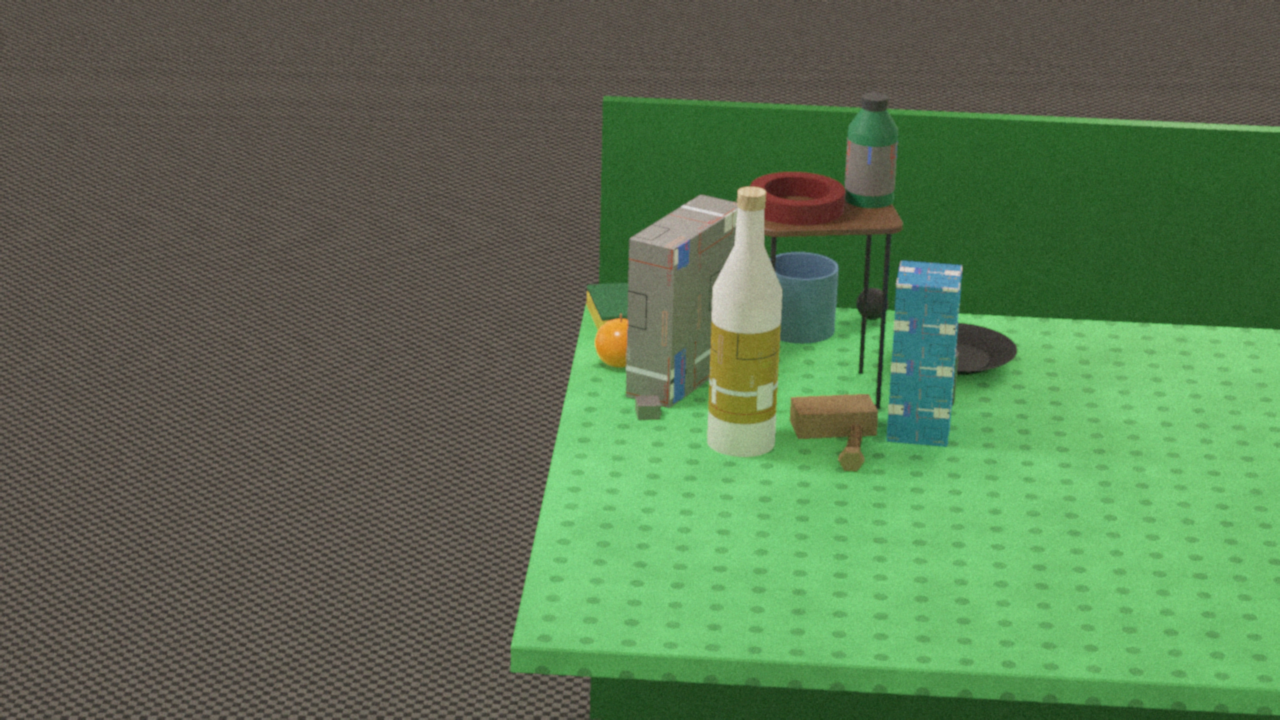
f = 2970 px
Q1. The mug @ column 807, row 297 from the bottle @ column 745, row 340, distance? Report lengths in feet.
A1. 1.1 ft

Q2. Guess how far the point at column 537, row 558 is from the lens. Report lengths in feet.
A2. 10.1 ft

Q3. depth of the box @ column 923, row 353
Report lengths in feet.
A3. 10.8 ft

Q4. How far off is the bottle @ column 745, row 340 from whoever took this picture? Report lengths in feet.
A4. 10.7 ft

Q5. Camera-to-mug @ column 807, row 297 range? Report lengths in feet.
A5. 11.7 ft

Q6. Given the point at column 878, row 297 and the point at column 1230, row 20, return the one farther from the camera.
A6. the point at column 1230, row 20

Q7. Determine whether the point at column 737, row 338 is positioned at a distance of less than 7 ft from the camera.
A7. no

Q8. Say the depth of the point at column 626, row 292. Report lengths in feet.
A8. 12.0 ft

